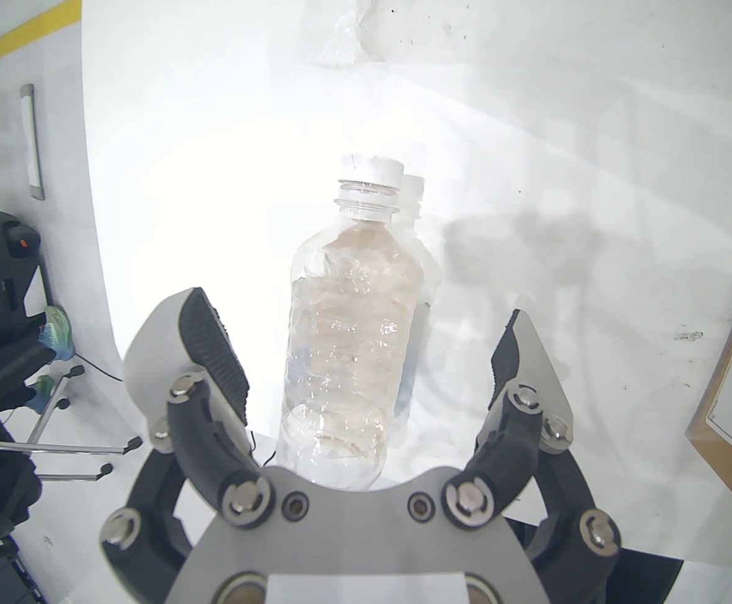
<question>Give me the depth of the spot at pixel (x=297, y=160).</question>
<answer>The spot at pixel (x=297, y=160) sits about 18 centimetres away.</answer>
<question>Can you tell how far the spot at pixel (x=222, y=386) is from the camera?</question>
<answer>It's about 10 centimetres away.</answer>
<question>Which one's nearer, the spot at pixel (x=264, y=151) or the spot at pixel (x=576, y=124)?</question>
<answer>The spot at pixel (x=576, y=124), by the look of it.</answer>
